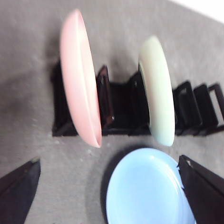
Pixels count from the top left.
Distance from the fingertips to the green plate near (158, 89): 8.3 in.
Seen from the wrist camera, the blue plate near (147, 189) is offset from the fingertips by 2.8 in right.
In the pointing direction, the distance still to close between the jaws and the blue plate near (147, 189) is 9.3 in.
